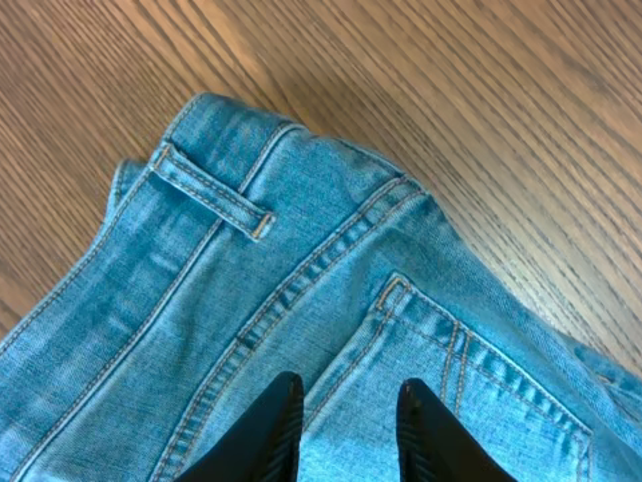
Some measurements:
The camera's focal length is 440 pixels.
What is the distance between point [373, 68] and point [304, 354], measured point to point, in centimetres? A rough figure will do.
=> That's roughly 14 centimetres.
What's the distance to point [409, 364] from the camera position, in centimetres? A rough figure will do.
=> Maybe 20 centimetres.
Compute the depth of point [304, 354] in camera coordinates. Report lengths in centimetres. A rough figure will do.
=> Maybe 21 centimetres.
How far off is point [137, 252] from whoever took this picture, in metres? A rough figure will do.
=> It's roughly 0.22 metres from the lens.
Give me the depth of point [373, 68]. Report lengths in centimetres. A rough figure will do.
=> Its depth is about 21 centimetres.
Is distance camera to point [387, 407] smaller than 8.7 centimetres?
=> no
